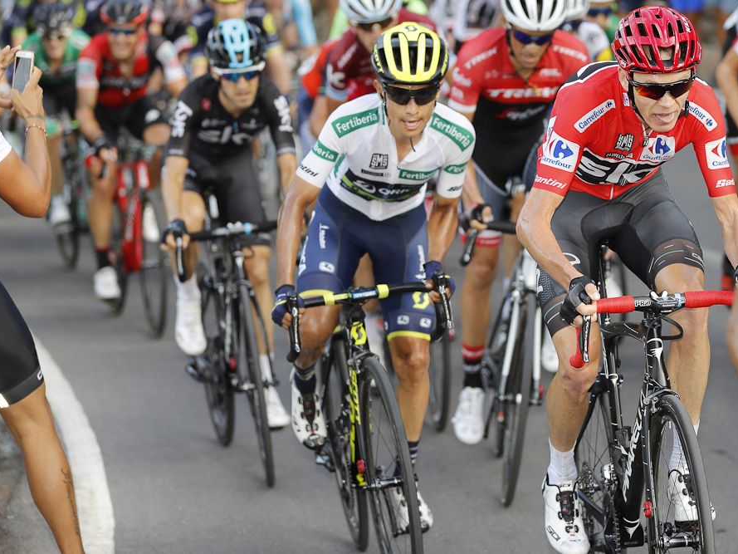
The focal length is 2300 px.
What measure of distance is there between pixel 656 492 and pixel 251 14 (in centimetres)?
1875

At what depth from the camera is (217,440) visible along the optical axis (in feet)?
44.4

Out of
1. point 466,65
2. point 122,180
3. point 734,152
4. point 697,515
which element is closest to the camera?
point 697,515

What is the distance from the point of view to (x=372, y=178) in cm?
1048

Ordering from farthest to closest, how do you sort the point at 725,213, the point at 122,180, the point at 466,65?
the point at 122,180, the point at 466,65, the point at 725,213

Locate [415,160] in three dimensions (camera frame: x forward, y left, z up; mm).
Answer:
(10290, -208, 520)

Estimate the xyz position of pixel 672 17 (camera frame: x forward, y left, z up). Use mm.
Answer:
(8442, -1114, 950)

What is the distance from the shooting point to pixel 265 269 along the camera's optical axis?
13646 millimetres

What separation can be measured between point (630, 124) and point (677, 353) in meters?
0.91

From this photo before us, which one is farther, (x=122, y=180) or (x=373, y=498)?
(x=122, y=180)

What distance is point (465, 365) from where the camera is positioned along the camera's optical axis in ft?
43.6

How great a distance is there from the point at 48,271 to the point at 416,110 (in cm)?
1287

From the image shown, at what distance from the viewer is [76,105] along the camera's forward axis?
19.2 m

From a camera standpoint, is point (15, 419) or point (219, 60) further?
point (219, 60)

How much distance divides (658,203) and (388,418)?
1.53 m

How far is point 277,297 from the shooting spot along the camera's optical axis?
367 inches

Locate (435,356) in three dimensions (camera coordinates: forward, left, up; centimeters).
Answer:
(1603, -46, -56)

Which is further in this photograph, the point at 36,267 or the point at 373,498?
the point at 36,267

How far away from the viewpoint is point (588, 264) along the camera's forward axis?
31.3 feet

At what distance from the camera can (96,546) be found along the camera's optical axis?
34.1 feet

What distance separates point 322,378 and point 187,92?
119 inches

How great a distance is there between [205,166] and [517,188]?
6.64 ft

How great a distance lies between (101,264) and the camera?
63.7ft
